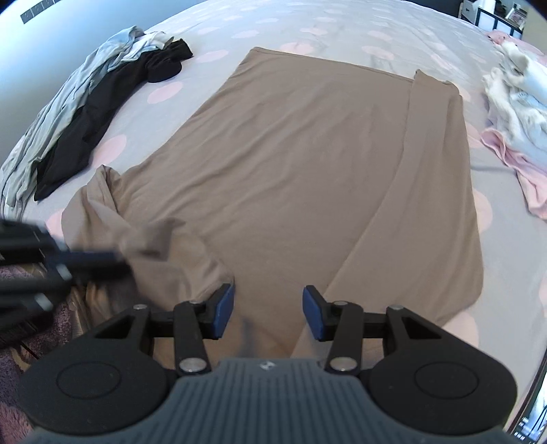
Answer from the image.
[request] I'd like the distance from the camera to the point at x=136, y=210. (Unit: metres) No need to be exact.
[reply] 0.27 metres
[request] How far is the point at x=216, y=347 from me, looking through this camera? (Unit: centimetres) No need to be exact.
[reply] 19 centimetres
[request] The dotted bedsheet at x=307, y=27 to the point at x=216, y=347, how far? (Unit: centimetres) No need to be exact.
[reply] 73 centimetres
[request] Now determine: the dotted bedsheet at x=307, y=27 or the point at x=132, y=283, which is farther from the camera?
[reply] the dotted bedsheet at x=307, y=27
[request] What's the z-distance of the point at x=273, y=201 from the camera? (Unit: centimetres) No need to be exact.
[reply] 25 centimetres
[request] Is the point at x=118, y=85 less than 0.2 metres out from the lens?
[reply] no
